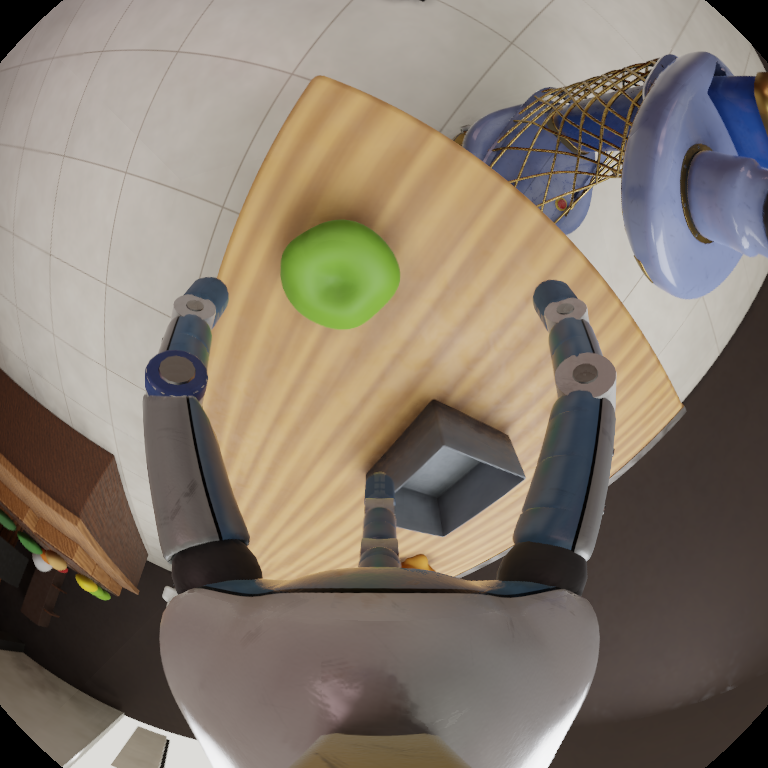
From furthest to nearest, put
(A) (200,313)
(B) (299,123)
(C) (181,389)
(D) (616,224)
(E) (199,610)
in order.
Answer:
(D) (616,224)
(B) (299,123)
(A) (200,313)
(C) (181,389)
(E) (199,610)

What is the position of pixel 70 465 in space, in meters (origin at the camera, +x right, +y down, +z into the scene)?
(-2.619, 0.681, 1.469)

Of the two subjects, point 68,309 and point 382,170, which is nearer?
point 382,170

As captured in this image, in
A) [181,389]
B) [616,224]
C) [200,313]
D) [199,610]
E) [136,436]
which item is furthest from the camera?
[136,436]

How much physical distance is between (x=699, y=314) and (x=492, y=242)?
84.52 inches

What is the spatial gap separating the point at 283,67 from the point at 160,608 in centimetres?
676.6

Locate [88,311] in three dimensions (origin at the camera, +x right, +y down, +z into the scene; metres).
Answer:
(-1.715, -0.421, 1.114)

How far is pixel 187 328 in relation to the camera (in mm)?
78

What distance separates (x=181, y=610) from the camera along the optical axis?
0.098 feet

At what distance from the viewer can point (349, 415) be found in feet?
1.57

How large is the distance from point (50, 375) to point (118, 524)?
1767 mm

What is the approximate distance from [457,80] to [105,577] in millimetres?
5371

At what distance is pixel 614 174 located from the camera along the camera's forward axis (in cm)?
51.7

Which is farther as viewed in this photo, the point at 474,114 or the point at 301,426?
the point at 474,114

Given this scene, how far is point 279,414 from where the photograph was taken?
475 millimetres

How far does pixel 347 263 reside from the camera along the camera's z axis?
0.872ft

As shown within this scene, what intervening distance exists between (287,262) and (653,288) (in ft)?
5.94

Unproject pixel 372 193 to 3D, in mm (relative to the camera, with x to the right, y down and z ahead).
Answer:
(-13, -213, 291)

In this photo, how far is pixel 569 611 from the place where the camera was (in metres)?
0.03

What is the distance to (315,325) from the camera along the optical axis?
386 millimetres

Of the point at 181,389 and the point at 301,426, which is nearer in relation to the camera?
the point at 181,389

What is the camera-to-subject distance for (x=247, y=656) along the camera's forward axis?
2.1 cm

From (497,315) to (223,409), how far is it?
0.46 meters
